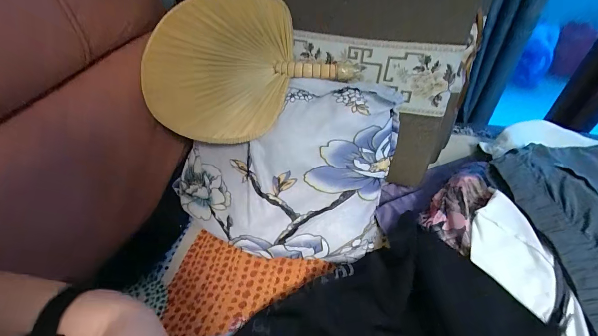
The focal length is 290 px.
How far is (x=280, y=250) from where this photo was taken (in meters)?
0.481

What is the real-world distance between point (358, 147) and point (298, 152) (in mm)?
100

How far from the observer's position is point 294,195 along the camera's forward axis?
494 mm

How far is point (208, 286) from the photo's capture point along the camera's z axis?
0.488 meters

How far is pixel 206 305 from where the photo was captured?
0.467 meters

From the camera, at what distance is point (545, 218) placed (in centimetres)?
42.2

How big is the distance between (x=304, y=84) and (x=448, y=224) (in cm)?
32.7

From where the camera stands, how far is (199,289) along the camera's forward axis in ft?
1.592

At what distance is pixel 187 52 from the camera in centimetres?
54.7

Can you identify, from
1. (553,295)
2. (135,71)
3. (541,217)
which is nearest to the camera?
(553,295)

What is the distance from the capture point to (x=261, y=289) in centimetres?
47.8

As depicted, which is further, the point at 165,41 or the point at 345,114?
the point at 165,41

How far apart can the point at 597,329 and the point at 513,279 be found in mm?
91

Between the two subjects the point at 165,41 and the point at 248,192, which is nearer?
the point at 248,192

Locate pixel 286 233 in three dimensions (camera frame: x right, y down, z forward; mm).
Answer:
(-21, 108, 479)

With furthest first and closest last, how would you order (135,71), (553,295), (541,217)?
(135,71)
(541,217)
(553,295)

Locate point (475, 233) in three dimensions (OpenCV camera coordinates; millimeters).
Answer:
(265, 98, 439)

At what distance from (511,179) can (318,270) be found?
0.333 m

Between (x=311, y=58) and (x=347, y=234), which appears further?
(x=311, y=58)

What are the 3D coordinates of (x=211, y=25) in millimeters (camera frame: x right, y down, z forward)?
(-154, -252, 515)

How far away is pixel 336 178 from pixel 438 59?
261 mm

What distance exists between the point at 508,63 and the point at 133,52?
825 mm

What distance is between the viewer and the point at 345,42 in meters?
0.531
